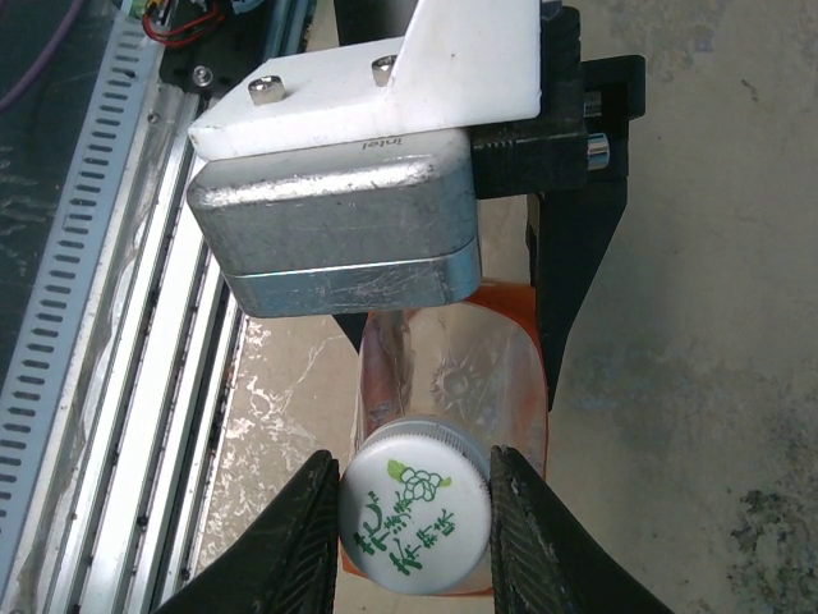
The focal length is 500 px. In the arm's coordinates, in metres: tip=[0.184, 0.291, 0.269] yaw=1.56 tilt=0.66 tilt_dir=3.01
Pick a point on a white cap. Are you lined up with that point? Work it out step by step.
White cap: at (416, 522)
Going straight down, the gripper lands at: (416, 474)
Error right in the image ≈ -0.001 m
Error up in the image ≈ -0.007 m
Image right, in the arm's axes = (cos(yaw), sin(yaw)) = (cos(1.56), sin(1.56)) = (0.011, 1.000)
Image up, in the arm's axes = (-sin(yaw), cos(yaw)) = (-1.000, 0.011)
Move = error right * image right + error up * image up = -0.001 * (0.011, 1.000) + (-0.007) * (-1.000, 0.011) = (0.007, -0.001) m
Target = tip + move = (0.184, 0.291) + (0.007, -0.001) = (0.191, 0.290) m
Length of the move = sqrt(0.007^2 + (-0.001)^2) = 0.007 m
Lined up (within 0.02 m)? 0.007 < 0.02, so yes
